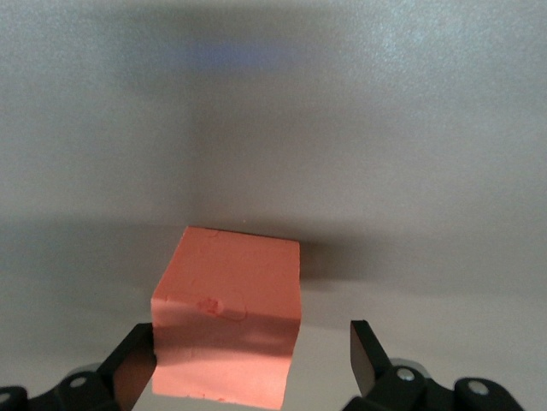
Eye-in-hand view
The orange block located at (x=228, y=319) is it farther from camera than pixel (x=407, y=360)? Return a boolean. False
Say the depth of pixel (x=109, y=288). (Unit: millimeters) Approx. 212 mm
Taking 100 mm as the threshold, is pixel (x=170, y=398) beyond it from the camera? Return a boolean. True
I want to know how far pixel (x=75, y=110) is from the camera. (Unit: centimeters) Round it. Approx. 16 cm
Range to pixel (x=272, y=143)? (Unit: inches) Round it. Approx. 6 in
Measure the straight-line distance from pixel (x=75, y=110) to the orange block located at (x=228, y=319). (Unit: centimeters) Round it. Approx. 13 cm
